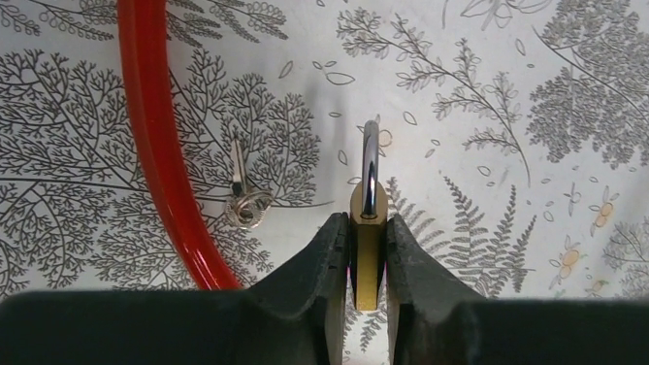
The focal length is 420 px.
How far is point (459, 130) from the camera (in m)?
0.190
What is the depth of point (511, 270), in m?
0.236
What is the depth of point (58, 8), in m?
0.120
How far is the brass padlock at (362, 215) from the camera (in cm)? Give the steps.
Actual size ≈ 1.1 cm
Endpoints: (350, 215), (386, 215)
Apparent size = 386 - 350 = 36 px
Distance from the camera = focal length * actual size / apparent size = 420 * 1.1 / 36 = 12.8 cm
